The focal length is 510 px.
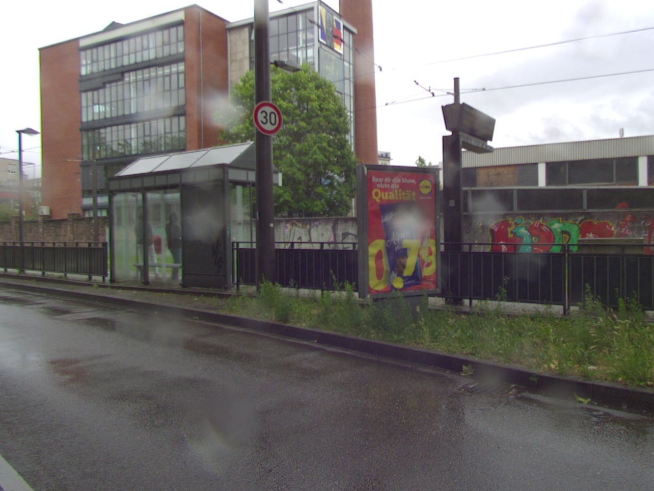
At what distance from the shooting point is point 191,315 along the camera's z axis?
372 inches

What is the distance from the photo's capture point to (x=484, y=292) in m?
7.50

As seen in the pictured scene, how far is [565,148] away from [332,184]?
613 inches

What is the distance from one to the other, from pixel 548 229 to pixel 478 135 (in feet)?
28.7

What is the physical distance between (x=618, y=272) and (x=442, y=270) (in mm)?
2405

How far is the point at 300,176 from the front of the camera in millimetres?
31669

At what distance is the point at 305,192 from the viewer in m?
36.5

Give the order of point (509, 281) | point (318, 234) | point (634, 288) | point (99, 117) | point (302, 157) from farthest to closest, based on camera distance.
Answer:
point (99, 117) → point (302, 157) → point (318, 234) → point (509, 281) → point (634, 288)

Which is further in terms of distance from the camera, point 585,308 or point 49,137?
point 49,137

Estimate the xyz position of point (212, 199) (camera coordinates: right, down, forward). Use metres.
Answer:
(-2.38, -0.95, 10.91)

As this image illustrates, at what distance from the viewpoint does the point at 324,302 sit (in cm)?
773

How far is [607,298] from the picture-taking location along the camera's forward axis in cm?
658

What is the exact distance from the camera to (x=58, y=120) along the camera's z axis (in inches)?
1859

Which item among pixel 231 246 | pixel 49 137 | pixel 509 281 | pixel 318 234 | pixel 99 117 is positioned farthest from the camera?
pixel 49 137

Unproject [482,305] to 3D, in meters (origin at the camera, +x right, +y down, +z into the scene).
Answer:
(2.41, 0.90, 7.71)

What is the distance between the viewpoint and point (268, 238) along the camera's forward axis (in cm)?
2270

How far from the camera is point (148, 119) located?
40.9 m

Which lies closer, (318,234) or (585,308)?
(585,308)

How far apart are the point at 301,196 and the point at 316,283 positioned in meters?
23.8

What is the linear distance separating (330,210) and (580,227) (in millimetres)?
20354

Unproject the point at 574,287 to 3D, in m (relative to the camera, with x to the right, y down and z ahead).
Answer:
(3.45, 0.57, 6.83)

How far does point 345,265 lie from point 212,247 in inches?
131

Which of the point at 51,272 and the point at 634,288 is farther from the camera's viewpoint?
the point at 51,272
